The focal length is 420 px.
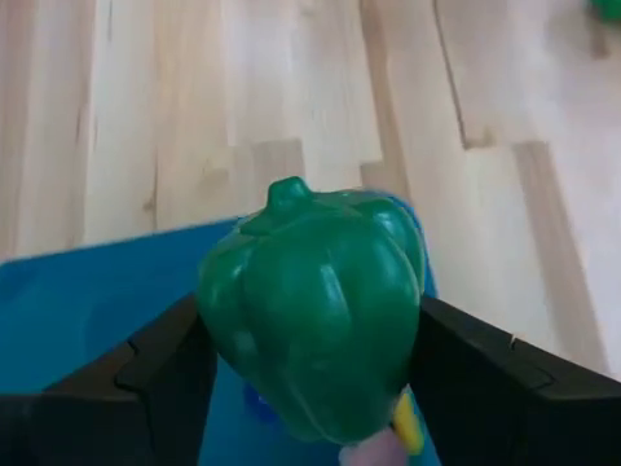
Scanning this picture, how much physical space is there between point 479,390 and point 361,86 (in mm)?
212

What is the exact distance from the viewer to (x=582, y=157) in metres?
0.23

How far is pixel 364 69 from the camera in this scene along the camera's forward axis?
254mm

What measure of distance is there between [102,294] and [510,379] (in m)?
0.23

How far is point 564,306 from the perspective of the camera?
0.730ft

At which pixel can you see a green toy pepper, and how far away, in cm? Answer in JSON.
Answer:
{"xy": [311, 311], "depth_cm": 7.3}

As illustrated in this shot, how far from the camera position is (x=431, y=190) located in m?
0.24

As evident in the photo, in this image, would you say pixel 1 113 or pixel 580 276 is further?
pixel 1 113

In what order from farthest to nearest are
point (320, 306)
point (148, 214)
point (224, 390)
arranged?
1. point (148, 214)
2. point (224, 390)
3. point (320, 306)

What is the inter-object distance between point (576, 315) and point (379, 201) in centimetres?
18.2

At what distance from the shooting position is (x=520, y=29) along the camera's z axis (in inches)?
10.00

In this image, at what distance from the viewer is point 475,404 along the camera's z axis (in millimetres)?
74

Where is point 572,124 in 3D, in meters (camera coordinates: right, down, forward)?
(0.142, -0.059, 0.240)

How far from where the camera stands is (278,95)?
254mm

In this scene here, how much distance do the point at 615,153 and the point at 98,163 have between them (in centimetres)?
29.2

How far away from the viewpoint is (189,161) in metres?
0.25

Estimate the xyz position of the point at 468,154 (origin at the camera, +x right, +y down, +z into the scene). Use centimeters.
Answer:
(8.7, -4.3, 23.9)

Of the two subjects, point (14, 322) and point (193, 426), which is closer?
point (193, 426)
